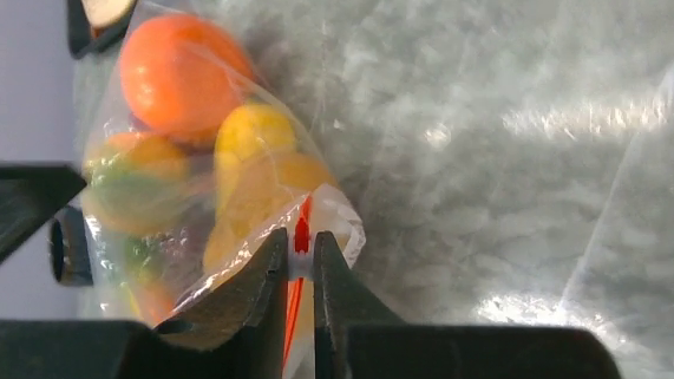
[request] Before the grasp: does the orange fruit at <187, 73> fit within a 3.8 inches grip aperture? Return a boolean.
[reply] True
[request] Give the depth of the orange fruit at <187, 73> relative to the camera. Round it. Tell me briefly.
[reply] 10 inches from the camera.
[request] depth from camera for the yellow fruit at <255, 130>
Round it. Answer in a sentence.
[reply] The yellow fruit at <255, 130> sits about 10 inches away.
